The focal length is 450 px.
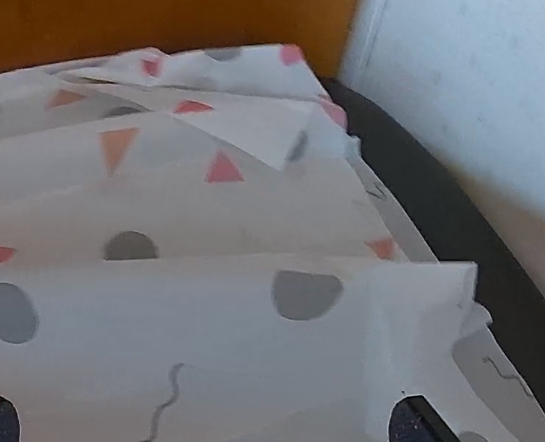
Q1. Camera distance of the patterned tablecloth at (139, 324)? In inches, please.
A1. 7.5 in or so.

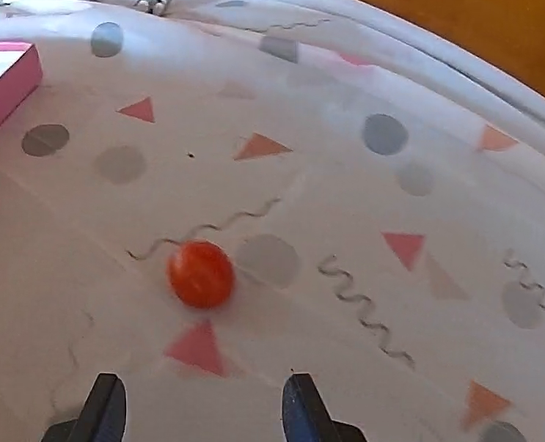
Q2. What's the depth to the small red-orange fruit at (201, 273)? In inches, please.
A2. Roughly 7.4 in.

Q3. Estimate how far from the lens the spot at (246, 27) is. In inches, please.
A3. Looks like 14.7 in.

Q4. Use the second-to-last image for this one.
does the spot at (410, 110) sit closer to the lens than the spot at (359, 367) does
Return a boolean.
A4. False

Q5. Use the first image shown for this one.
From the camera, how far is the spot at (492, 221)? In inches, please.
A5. 14.9 in from the camera.

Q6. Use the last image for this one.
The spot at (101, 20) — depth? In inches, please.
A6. The camera is 12.7 in from the spot at (101, 20).

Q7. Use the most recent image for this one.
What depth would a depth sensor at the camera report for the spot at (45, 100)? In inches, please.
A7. 11.1 in, roughly.

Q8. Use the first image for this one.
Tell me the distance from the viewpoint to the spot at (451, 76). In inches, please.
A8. About 15.3 in from the camera.

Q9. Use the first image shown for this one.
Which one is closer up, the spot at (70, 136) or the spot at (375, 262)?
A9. The spot at (375, 262), by the look of it.

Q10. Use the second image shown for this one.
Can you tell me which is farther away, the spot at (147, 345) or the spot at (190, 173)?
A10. The spot at (190, 173) is deeper.

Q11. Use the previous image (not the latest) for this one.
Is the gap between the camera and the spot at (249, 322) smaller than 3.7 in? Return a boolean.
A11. False

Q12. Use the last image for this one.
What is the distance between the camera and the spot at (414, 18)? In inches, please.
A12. Depth: 14.9 in.

